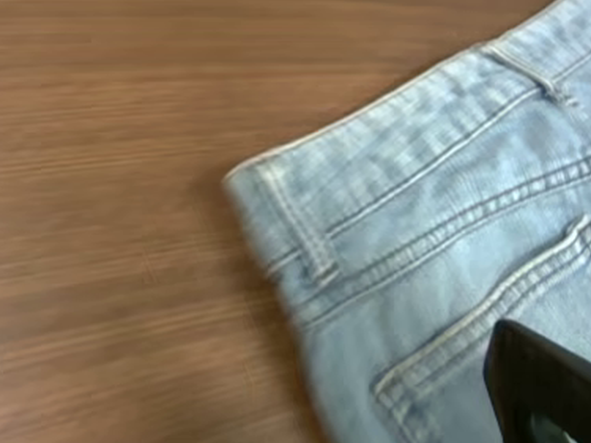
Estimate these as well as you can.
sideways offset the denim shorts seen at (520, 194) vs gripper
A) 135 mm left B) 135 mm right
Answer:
B
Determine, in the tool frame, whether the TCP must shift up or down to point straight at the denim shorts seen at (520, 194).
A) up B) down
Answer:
B
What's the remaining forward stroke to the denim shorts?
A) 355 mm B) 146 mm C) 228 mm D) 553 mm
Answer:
B
